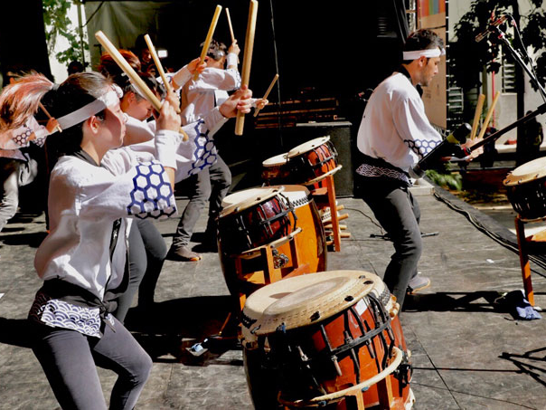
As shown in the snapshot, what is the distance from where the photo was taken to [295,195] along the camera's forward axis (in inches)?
168

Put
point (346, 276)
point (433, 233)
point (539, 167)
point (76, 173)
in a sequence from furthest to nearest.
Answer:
point (433, 233), point (539, 167), point (346, 276), point (76, 173)

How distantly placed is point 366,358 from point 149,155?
1328 mm

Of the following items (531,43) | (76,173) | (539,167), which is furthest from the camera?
(531,43)

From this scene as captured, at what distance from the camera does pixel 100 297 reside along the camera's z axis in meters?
2.33

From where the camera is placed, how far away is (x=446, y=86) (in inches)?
310

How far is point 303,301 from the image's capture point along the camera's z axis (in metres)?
2.39

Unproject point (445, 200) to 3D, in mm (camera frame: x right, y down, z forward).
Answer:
(2218, -58, 8158)

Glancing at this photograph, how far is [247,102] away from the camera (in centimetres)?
301

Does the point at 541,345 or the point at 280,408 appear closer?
the point at 280,408

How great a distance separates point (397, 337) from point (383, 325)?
0.63ft

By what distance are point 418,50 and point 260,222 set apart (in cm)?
152

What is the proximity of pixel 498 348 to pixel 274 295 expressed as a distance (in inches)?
68.9

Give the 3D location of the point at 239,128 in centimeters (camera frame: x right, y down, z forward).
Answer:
(-16, -36, 299)

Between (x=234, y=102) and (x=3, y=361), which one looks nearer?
(x=234, y=102)

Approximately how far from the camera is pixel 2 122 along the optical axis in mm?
2338

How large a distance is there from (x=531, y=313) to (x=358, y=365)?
239cm

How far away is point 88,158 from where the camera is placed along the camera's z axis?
2333 millimetres

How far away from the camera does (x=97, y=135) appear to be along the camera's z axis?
2.36 metres

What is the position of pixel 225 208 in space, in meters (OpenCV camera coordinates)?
(-0.30, 0.02, 4.03)

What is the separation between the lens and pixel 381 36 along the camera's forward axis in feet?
29.1

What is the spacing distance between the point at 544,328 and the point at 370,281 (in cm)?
211

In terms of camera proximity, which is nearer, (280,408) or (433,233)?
(280,408)
